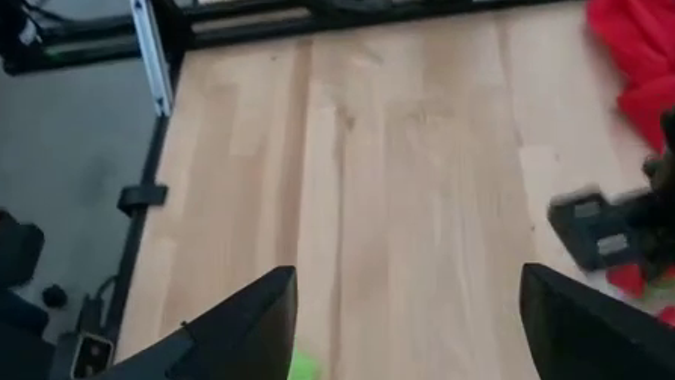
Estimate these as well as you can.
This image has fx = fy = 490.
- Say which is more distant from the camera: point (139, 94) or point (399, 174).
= point (139, 94)
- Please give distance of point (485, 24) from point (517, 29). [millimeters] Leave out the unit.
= 39
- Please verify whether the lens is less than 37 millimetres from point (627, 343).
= no
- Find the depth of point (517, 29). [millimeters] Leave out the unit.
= 588
